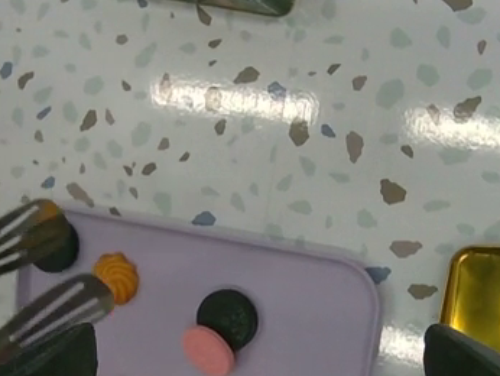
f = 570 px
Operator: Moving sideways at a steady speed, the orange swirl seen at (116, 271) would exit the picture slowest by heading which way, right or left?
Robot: right
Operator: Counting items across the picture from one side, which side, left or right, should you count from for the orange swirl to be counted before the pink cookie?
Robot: left
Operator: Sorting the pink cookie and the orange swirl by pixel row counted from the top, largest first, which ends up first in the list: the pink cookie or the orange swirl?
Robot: the pink cookie
